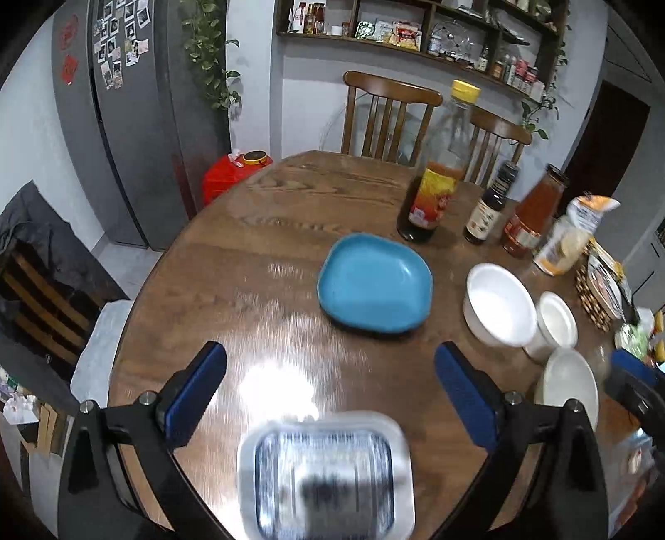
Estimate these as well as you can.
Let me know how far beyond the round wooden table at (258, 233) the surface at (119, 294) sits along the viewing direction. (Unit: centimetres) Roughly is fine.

28

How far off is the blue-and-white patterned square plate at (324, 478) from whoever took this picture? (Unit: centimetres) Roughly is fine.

17

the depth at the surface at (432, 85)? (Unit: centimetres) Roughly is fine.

94

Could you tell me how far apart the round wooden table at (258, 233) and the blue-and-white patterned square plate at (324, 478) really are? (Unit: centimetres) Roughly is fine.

32

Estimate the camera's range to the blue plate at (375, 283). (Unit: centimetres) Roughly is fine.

32

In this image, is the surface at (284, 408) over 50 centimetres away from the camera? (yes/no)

no

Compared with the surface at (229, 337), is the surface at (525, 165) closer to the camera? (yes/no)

no

